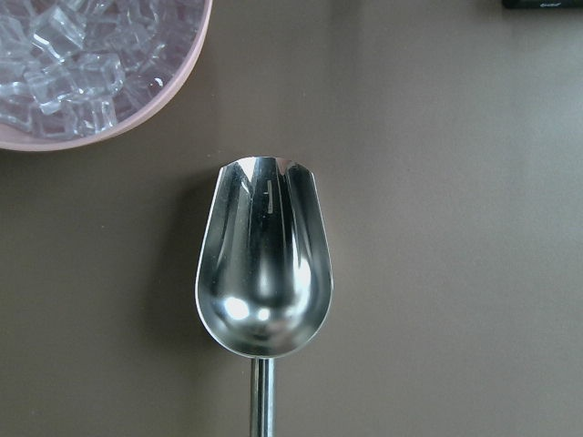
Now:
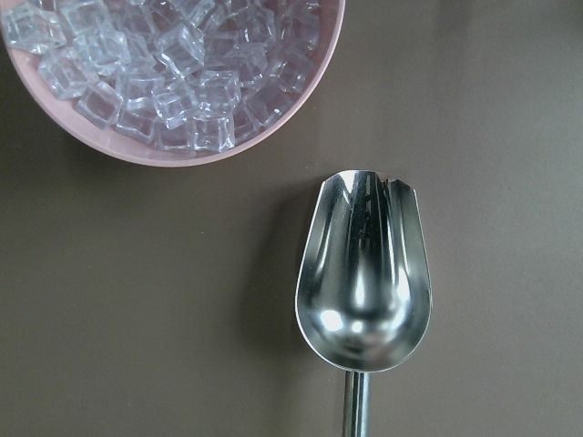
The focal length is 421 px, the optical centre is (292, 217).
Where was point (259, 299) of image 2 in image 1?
[165, 294]
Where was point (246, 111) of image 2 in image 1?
[128, 95]
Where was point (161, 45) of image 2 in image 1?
[35, 28]
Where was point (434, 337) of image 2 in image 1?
[344, 321]
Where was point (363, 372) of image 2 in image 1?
[268, 359]
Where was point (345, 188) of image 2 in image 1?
[244, 174]
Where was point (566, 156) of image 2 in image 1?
[459, 137]
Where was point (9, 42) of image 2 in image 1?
out of view
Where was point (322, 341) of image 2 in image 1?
[227, 331]
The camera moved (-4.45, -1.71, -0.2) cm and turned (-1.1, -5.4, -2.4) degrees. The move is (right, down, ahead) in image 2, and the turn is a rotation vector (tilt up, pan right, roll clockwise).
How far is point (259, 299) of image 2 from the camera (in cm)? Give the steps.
In image 1: (165, 294)
Lens distortion: small
With the camera's turn undone = (165, 294) rotated by (1.1, 5.4, 2.4) degrees = (205, 280)
Shift in x = 205 - 259 = -54 px
Pixels from centre = 205 - 292 = -87 px
Depth = (focal length × move right - pixels from centre × move ahead) / shift = (421 × (-4.45) - (-87) × (-0.2)) / (-54) = (-1873.45 - 17.4) / (-54) = -1890.85 / (-54) = 35.0 cm
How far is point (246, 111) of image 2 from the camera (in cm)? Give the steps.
In image 1: (128, 95)
Lens distortion: small
With the camera's turn undone = (128, 95) rotated by (1.1, 5.4, 2.4) degrees = (177, 84)
Shift in x = 177 - 246 = -69 px
Pixels from centre = 177 - 292 = -115 px
Depth = (focal length × move right - pixels from centre × move ahead) / shift = (421 × (-4.45) - (-115) × (-0.2)) / (-69) = (-1873.45 - 23) / (-69) = -1896.45 / (-69) = 27.5 cm
